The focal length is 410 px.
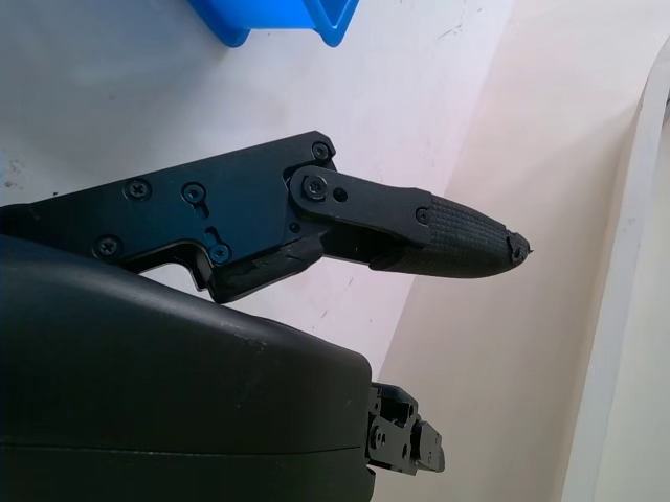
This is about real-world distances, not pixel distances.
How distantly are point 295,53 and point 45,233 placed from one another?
225 millimetres

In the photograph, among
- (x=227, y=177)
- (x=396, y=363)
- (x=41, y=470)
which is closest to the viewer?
(x=41, y=470)

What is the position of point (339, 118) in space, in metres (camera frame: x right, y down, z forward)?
(-0.003, -0.095, 0.294)

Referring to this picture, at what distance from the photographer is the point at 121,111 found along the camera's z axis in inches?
7.15

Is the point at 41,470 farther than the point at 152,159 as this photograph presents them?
No

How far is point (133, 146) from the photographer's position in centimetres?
18.7

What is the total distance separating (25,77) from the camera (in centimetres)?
15.5

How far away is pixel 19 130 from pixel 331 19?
0.450ft

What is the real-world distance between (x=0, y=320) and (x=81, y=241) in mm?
22

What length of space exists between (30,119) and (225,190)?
0.14 metres

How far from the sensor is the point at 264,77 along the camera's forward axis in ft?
0.78

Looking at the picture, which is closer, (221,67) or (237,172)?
(237,172)

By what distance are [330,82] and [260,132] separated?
74 mm

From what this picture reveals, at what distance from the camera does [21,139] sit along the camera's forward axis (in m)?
0.16

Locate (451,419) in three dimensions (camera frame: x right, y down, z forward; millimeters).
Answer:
(99, 154, 376)

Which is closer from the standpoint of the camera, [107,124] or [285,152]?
[285,152]

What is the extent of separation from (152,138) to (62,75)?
0.04 m

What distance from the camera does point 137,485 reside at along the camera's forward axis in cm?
5.4

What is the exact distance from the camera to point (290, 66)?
0.25 metres

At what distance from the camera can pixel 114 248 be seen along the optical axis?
0.222 feet

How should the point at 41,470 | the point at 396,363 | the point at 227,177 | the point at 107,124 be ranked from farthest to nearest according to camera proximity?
the point at 396,363 > the point at 107,124 > the point at 227,177 > the point at 41,470

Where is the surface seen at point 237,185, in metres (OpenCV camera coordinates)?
(-0.020, -0.012, 0.077)

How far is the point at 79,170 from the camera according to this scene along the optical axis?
0.17 m
